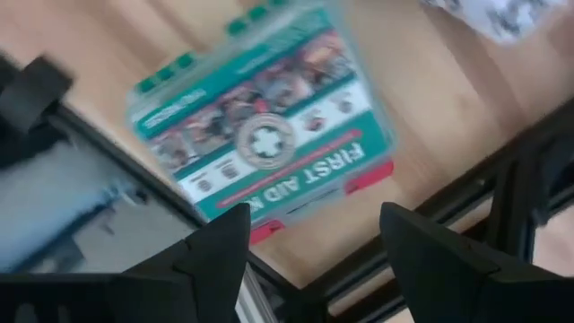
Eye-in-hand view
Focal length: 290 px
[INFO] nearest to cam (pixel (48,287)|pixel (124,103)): pixel (48,287)
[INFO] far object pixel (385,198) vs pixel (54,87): pixel (385,198)
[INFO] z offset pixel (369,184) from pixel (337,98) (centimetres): 2.9
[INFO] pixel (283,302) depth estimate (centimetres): 27.2
